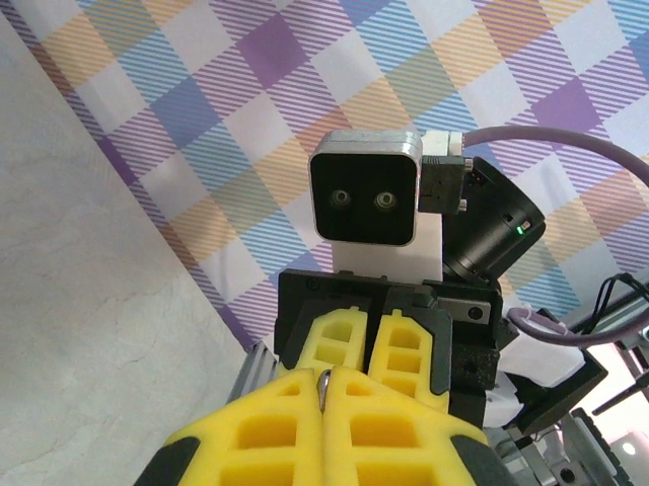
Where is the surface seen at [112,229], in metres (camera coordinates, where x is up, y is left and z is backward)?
(0.018, 0.253, -0.485)

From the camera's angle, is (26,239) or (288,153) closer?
(26,239)

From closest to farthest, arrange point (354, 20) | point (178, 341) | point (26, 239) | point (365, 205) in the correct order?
point (365, 205) → point (26, 239) → point (178, 341) → point (354, 20)

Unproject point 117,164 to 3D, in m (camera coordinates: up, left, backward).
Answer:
(0.136, 0.343, -0.674)

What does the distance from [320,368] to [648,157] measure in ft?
2.624

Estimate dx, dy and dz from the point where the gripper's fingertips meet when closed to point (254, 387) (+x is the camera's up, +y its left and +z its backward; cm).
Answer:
(-17.3, 9.5, -48.5)

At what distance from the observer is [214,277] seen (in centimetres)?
70.4

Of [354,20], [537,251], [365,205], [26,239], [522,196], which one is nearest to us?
[365,205]

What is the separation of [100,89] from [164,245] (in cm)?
29.9

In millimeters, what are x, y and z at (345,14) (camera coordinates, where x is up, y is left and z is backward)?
(370, -43, -636)

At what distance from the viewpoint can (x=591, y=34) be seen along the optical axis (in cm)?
63.8

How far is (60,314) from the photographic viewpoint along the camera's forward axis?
33.5 cm

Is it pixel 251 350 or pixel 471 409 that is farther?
pixel 251 350

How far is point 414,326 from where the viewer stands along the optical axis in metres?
0.144

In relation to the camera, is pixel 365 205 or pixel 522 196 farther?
pixel 522 196

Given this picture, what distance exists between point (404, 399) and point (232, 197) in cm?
63.9

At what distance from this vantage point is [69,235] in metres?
0.404

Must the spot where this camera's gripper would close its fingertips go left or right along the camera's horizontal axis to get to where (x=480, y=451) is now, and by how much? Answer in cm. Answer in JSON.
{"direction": "right", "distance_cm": 2.3}

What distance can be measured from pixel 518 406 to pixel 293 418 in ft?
1.503

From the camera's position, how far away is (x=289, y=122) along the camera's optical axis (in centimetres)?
66.4

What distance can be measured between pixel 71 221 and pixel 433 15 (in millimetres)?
604

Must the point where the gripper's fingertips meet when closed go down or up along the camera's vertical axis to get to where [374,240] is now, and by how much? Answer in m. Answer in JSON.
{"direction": "up", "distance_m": 0.037}

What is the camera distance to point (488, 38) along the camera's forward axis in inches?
25.15

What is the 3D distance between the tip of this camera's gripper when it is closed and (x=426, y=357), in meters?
0.052

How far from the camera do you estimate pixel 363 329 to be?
0.144m

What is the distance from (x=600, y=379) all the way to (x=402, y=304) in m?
0.407

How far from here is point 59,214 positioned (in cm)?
41.1
